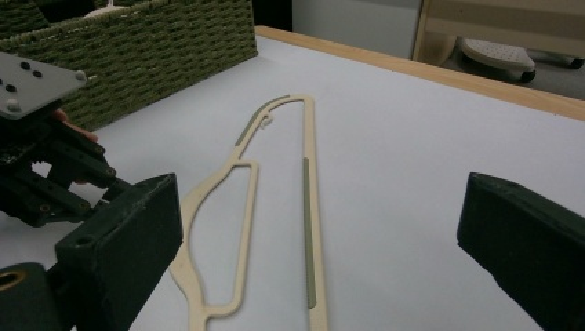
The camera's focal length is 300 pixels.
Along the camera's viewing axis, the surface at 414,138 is 32.0 centimetres out.
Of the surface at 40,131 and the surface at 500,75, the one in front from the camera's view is the surface at 40,131.
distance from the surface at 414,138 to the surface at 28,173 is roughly 33.7 centimetres
